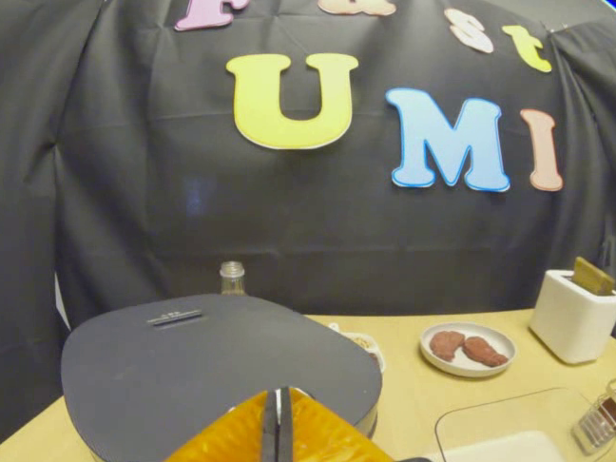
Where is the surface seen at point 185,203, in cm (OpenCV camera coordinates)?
(-31.0, -8.2, 72.7)

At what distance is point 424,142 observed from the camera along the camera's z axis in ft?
2.42

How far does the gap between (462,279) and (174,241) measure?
80.5cm

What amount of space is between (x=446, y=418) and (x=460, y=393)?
0.07m

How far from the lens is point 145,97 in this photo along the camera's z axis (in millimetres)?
687

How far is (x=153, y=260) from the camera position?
745 mm

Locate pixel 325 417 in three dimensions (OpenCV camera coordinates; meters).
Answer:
(0.010, 0.090, 0.107)

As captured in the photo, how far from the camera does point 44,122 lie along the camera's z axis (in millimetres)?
579

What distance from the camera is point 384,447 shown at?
28.9cm

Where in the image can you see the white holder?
(575, 317)

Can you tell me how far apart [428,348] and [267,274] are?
0.44 metres

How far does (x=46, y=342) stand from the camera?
0.56m

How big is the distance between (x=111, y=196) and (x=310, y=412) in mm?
833

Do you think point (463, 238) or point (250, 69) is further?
point (463, 238)

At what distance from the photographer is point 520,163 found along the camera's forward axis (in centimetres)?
75.4

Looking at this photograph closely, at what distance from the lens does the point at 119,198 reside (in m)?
0.71
